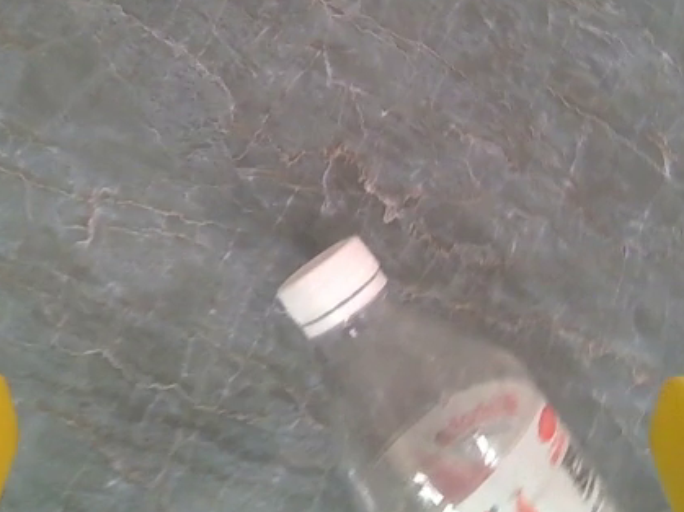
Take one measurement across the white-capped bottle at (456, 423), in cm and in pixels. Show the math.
Real size ≈ 6.5 cm
Endpoints: (356, 490), (528, 375)
Size in the image = √((528 - 356)² + (490 - 375)²) = 207 px
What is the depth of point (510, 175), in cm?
26.9
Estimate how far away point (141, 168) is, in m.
0.231
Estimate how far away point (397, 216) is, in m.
0.252
